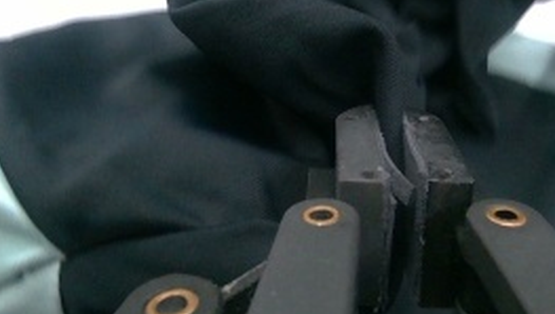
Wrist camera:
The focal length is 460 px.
Of the pair the point at 148,291 and the point at 220,186, the one farther out is the point at 220,186.
As the crow flies, the point at 220,186 to the point at 26,74 is seven centimetres.
The range from the camera to the point at 250,197 is thirteen centimetres.
The camera sees the point at 203,34 at a depth of thirteen centimetres.
The distance from the camera to the point at 117,171 is thirteen centimetres.
The distance separating the point at 117,171 and the point at 250,197 is roughly four centimetres.
A string stretched from the point at 203,34 to the point at 222,91 would measure three centimetres.
Along the camera's viewing axis, the point at 26,74 is fifteen centimetres out.
